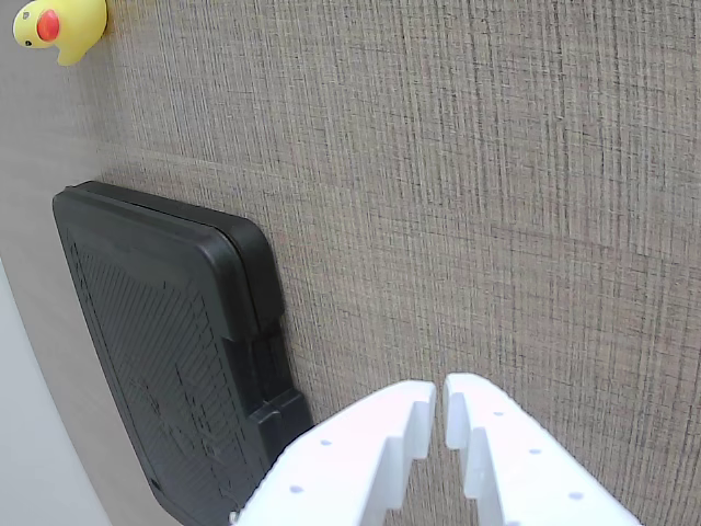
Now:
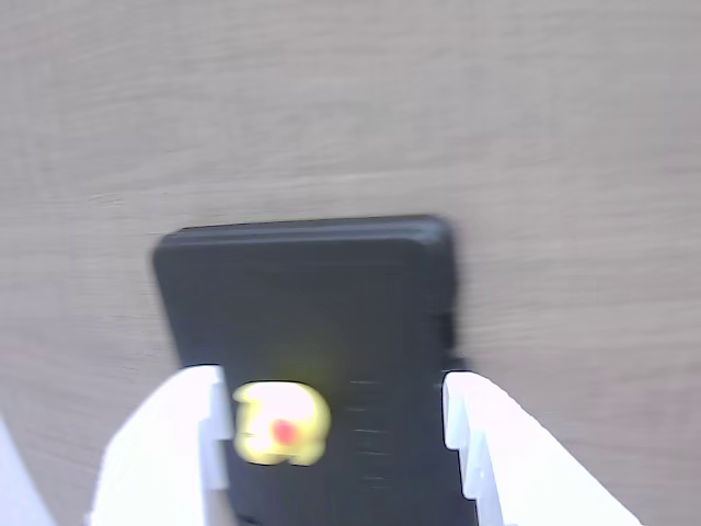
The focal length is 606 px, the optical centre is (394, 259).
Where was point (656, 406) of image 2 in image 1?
out of view
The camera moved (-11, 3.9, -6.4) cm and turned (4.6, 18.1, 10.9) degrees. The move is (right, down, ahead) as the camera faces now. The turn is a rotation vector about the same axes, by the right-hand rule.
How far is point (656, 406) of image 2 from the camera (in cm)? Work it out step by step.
Same point in image 1: out of view, so can't triangulate
Depth ≈ 21.3 cm
